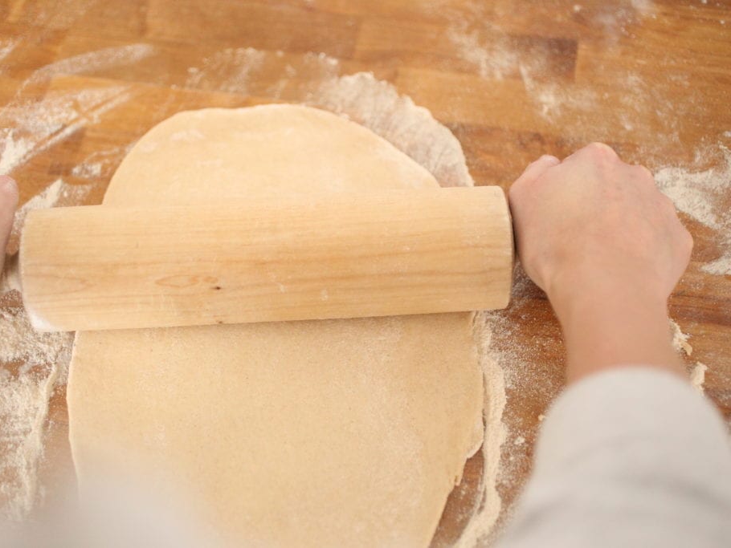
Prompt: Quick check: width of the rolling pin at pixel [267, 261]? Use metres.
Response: Close to 0.062 m.

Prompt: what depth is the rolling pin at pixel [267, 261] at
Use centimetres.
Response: The depth is 44.9 cm.

